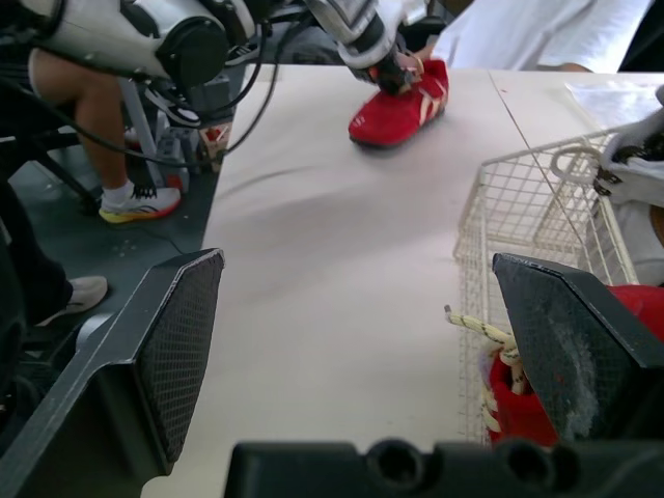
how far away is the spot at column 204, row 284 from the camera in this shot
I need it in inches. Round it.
About 3 in from the camera.
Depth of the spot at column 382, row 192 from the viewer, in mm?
Estimated at 431 mm.
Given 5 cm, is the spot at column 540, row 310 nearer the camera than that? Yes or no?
no
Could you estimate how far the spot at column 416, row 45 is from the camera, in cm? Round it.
Somewhere near 48 cm.
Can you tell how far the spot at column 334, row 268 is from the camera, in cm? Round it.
About 36 cm.
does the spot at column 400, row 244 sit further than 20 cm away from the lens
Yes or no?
yes
